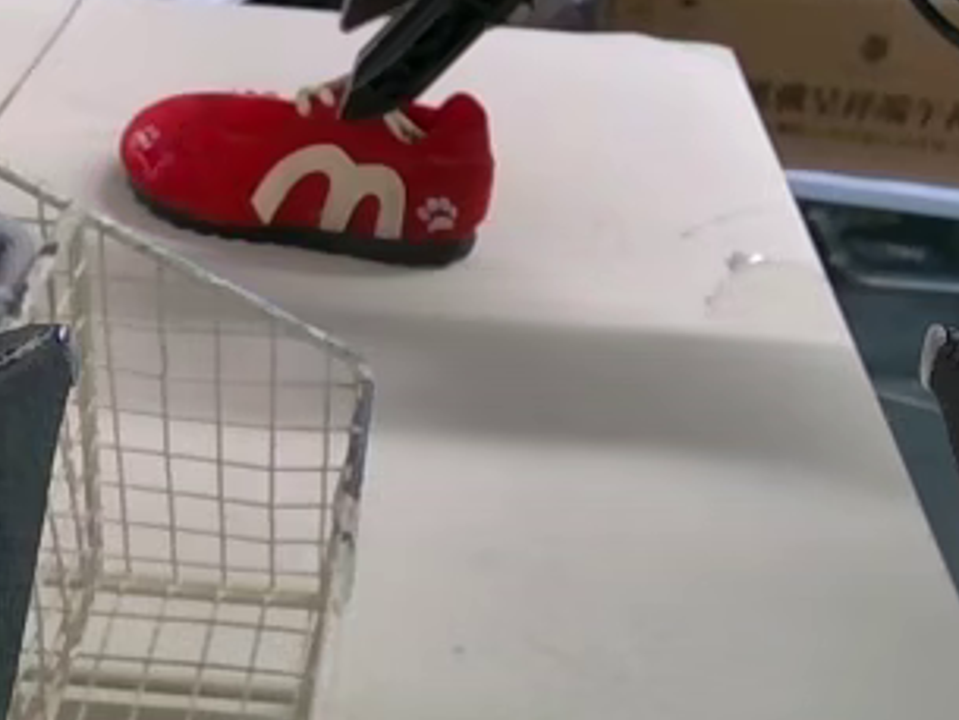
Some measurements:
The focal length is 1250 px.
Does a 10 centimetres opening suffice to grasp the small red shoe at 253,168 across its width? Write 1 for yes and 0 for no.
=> 1
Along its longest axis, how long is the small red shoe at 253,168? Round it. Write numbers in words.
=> fourteen centimetres
